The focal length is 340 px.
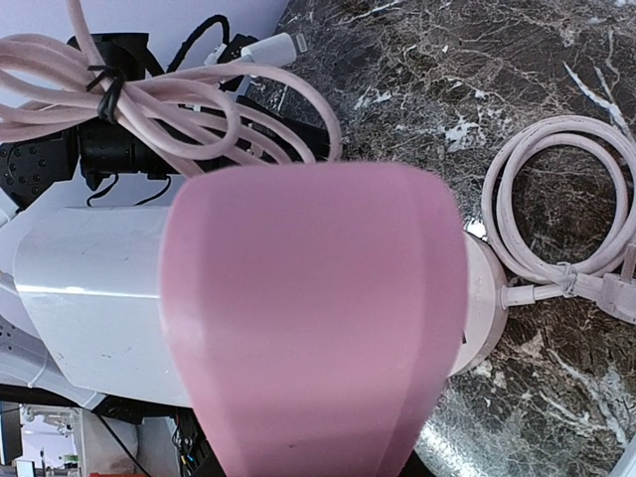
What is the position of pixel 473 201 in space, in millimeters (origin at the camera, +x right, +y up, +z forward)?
(109, 25, 207)

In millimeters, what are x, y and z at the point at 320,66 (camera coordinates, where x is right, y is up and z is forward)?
(14, 205, 368)

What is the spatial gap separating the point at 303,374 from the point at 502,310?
0.172m

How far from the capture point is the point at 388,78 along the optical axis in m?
0.283

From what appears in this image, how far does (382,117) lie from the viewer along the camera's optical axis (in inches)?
11.09

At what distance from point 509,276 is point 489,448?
0.108 m

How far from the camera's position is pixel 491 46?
0.205 meters

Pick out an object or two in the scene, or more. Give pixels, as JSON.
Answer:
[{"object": "coiled pale pink cord", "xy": [561, 213]}]

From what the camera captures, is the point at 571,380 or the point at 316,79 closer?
the point at 571,380

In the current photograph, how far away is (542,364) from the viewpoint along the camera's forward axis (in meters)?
0.153

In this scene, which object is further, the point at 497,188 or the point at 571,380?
the point at 497,188

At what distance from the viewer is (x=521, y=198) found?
0.181 meters

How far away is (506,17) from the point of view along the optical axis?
0.641ft

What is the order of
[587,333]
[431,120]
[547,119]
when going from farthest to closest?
[431,120], [547,119], [587,333]

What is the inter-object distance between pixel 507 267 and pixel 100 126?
31.5cm

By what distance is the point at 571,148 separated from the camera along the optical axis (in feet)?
0.517

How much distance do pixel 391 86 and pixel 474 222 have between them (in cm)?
14.9

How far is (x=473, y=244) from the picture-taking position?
0.174m
